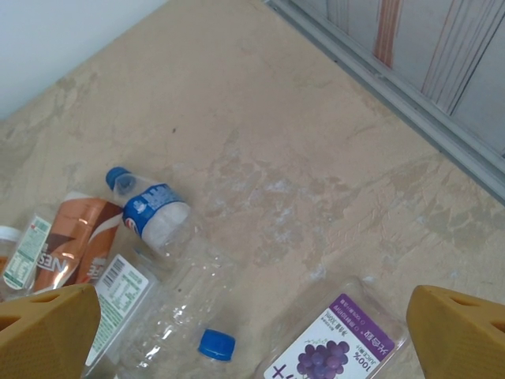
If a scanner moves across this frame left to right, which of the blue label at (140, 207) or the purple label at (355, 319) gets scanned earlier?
the blue label
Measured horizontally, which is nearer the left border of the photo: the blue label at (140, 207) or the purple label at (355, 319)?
the blue label
